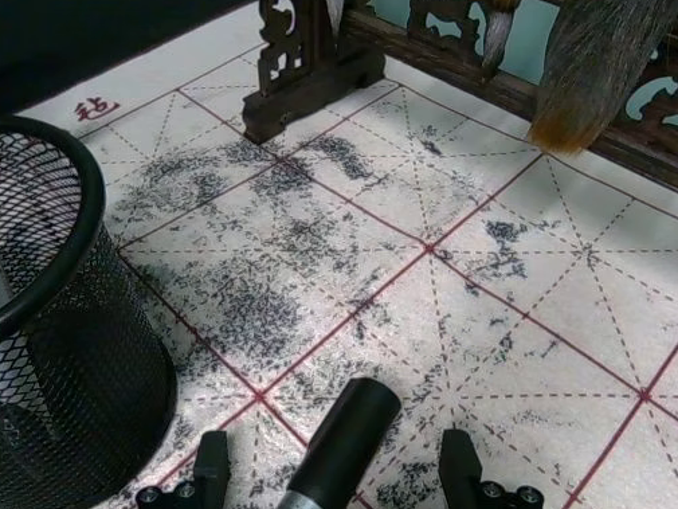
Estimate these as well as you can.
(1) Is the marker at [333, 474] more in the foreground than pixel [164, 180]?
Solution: yes
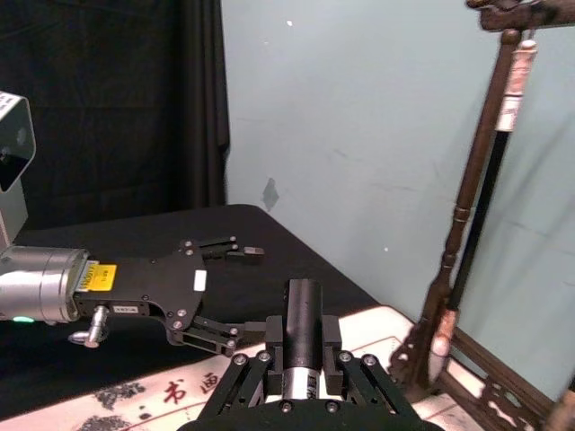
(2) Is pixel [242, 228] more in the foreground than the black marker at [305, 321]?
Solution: no
